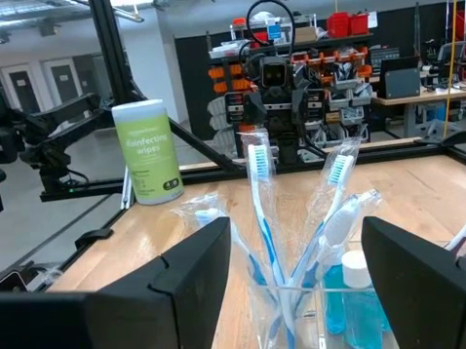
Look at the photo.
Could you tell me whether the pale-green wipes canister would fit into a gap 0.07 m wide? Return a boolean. false
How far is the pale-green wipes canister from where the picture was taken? around 0.613 m
